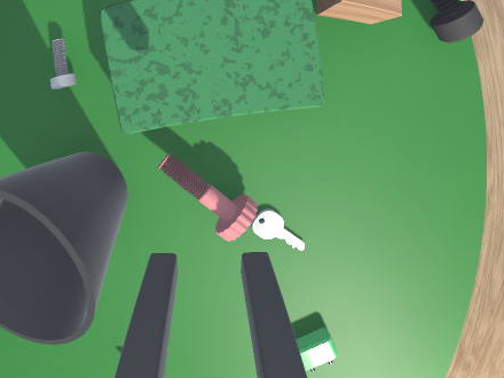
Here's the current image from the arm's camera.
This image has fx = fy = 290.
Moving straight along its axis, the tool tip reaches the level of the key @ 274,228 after 8.7 centimeters.
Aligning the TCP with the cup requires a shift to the left.
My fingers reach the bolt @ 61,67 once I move 8.4 centimeters left, 7.4 centimeters up and 7.9 centimeters forward.
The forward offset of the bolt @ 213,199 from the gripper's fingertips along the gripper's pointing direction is 7.0 centimeters.
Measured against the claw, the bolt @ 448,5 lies right.
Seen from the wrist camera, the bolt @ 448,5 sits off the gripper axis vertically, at 12.6 centimeters up.
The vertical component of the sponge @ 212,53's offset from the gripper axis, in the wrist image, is 7.1 centimeters up.
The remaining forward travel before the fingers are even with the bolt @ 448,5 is 6.2 centimeters.
